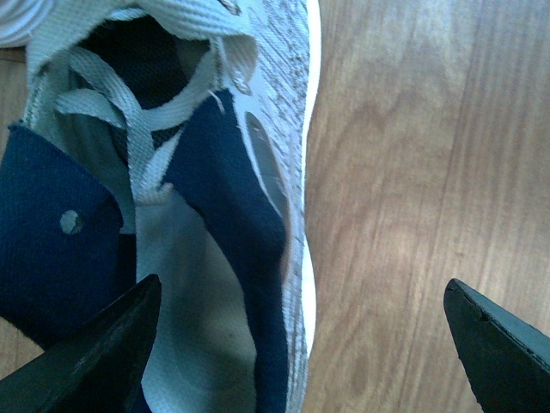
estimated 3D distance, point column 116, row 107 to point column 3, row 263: 5 cm.
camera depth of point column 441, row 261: 17 cm.
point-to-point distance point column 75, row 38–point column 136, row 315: 7 cm.
